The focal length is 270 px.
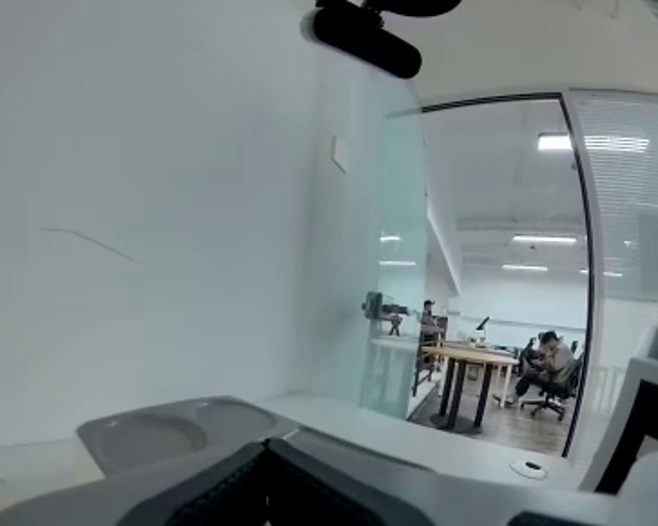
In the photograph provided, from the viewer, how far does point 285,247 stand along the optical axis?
1.959 feet

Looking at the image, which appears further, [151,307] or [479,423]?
[479,423]

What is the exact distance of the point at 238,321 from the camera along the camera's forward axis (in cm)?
47.0

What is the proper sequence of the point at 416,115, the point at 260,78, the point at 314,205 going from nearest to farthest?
the point at 260,78, the point at 314,205, the point at 416,115

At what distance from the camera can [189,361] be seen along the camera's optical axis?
374 millimetres

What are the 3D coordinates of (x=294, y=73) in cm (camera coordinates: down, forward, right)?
(-48.1, 64.5, -6.5)

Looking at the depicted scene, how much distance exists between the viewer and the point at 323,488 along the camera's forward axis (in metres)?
0.065

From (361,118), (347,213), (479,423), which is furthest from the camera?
(479,423)

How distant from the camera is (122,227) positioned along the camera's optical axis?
0.292 m

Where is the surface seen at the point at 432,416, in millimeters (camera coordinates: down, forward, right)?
(1605, 2717, 1198)

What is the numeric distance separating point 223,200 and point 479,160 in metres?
4.469

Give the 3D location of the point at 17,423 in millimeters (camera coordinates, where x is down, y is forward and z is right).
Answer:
(171, 146, -344)

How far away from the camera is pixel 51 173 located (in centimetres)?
21.3

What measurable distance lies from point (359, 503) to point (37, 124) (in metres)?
0.427

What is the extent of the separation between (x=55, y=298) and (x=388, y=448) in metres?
0.519

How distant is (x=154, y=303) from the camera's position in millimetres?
330

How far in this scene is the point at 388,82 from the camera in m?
1.126

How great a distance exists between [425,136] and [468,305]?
3723 mm

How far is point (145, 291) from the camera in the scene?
0.318m

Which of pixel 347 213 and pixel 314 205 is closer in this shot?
pixel 314 205

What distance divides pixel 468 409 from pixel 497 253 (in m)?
2.498

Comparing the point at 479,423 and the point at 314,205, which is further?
the point at 479,423

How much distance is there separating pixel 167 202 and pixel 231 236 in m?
0.132
